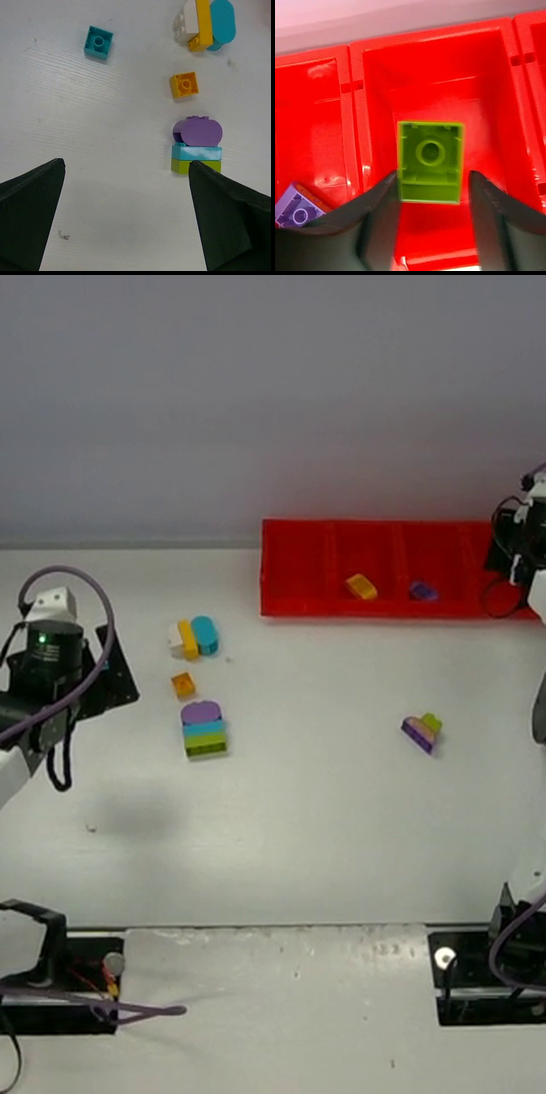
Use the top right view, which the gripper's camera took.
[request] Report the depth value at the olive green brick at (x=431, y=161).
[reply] 5.7in
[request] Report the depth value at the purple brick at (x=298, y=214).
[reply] 9.2in
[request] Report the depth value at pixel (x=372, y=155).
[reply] 6.9in
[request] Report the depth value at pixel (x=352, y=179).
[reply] 6.8in
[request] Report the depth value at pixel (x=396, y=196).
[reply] 5.3in
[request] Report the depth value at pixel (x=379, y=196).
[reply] 4.1in
